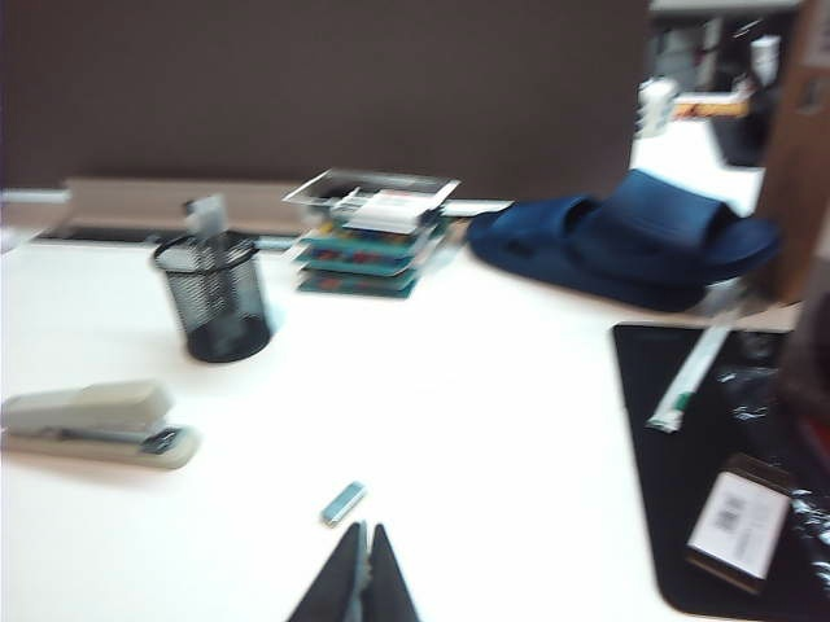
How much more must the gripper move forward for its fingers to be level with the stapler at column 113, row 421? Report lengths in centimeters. Around 25.3 cm forward.
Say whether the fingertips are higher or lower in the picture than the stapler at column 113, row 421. The fingertips are lower in the picture.
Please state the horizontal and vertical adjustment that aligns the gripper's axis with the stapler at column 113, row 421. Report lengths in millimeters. It's 218 mm to the left and 209 mm down.
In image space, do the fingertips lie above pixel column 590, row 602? Yes.
